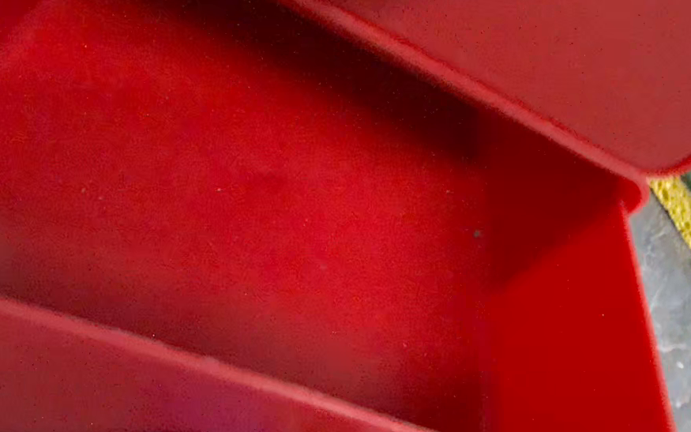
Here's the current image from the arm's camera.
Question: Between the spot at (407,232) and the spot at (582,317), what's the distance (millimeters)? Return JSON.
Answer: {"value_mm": 65}

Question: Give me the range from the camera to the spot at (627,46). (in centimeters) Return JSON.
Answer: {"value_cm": 11}

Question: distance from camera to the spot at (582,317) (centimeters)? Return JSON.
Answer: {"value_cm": 15}

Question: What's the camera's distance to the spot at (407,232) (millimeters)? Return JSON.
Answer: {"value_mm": 196}

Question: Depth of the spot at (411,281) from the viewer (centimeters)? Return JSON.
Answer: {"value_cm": 19}

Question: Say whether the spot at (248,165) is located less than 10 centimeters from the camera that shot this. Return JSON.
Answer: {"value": false}

